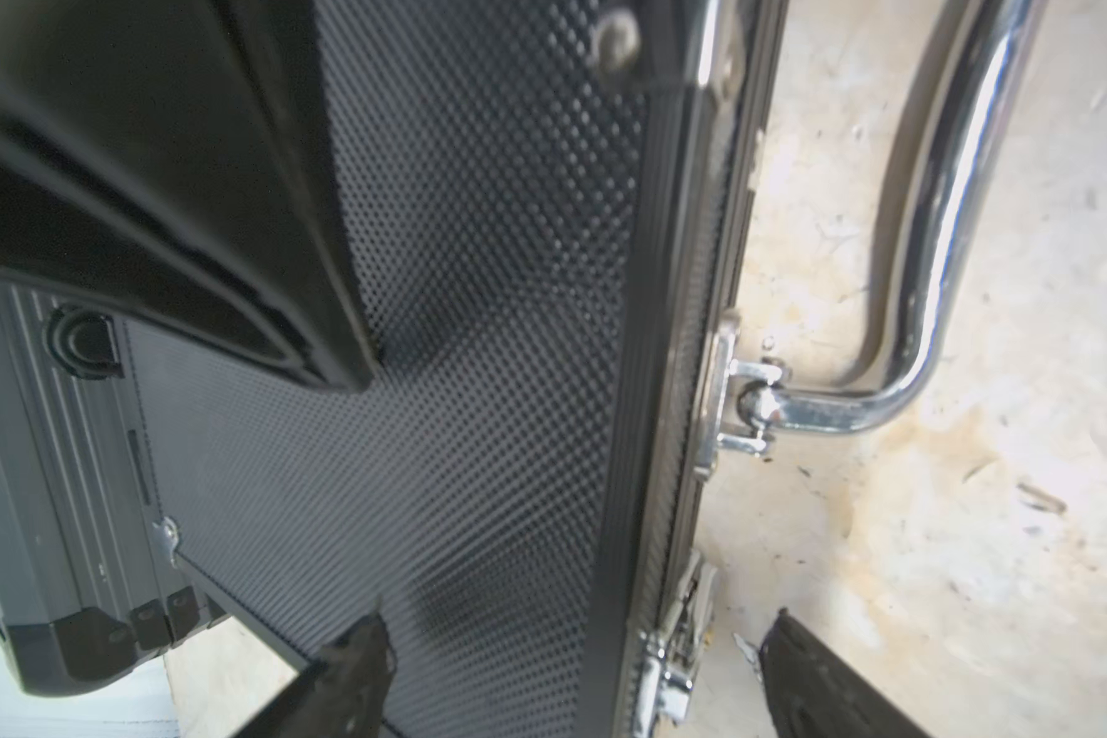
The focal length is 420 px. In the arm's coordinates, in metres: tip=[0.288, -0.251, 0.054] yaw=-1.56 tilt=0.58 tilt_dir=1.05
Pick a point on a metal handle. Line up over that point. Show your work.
Metal handle: at (984, 65)
Spot straight below the gripper: (627, 534)
Error right in the image ≈ 0.067 m
Error up in the image ≈ 0.106 m
Image right, in the arm's axes = (cos(yaw), sin(yaw)) = (cos(-1.56), sin(-1.56)) = (0.011, -1.000)
Image up, in the arm's axes = (-sin(yaw), cos(yaw)) = (1.000, 0.011)
Move = error right × image right + error up × image up = 0.067 × (0.011, -1.000) + 0.106 × (1.000, 0.011) = (0.107, -0.066) m
Target = tip + move = (0.288, -0.251) + (0.107, -0.066) = (0.395, -0.317) m
Distance to move = √(0.107² + (-0.066)²) = 0.126 m
Lined up before moving (within 0.02 m)? 0.126 ≥ 0.02, so no
